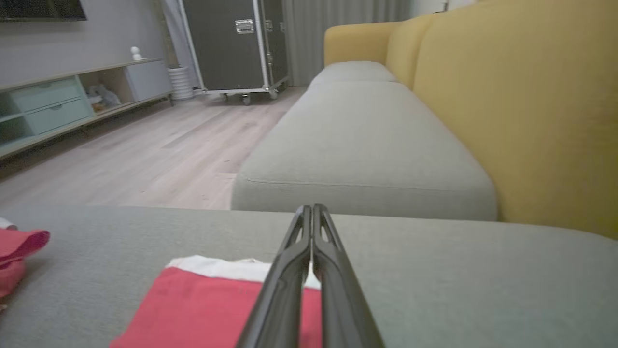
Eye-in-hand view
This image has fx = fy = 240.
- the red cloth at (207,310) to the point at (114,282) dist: 6in
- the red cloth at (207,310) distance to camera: 7in
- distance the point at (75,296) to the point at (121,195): 44in
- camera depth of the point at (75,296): 9in
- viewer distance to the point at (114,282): 9in
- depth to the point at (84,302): 9in
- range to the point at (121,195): 44in
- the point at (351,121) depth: 27in
